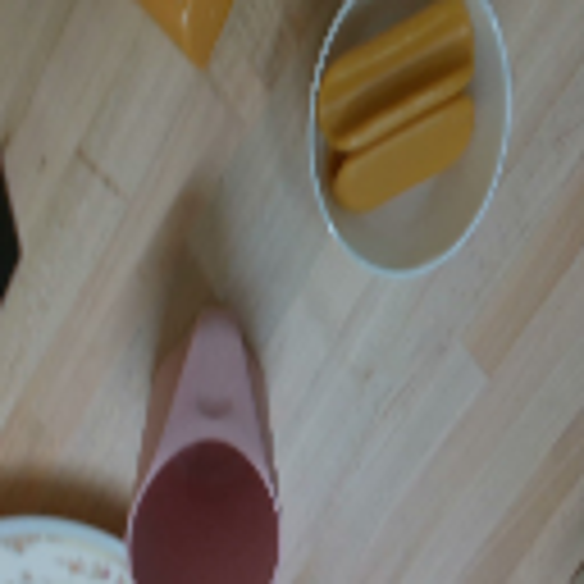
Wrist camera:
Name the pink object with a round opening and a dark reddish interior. It looks like a pink cup.
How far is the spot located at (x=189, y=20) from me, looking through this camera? 11.4 inches
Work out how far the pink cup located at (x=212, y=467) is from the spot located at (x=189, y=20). 7.7 inches
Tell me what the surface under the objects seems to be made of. It seems to be made of light-coloured wood.
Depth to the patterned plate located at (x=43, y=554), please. 14.8 inches
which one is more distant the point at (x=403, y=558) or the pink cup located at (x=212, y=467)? the point at (x=403, y=558)
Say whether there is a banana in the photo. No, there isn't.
